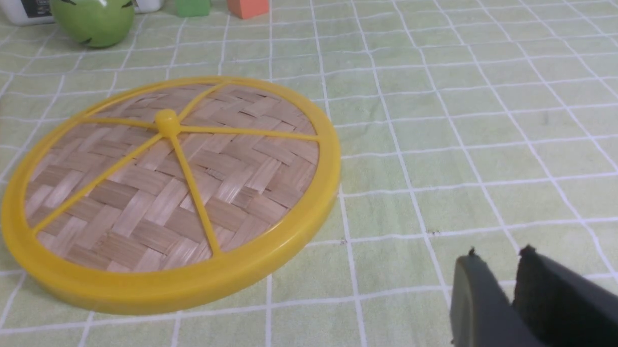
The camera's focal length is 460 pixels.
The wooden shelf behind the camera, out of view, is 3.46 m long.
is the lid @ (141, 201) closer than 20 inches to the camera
Yes.
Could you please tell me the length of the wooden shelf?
3.46 m
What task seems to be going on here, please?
Possibly tabletop object handling; unclear
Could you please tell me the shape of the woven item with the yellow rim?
It is round.
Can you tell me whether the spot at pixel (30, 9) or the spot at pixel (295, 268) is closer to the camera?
The spot at pixel (295, 268).
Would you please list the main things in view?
Woven disc with yellow rim, green rounded object, green block, orange block, checked surface, dark gripper
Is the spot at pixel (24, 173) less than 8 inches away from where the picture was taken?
No.
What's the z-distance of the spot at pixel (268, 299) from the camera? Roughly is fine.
10 inches.
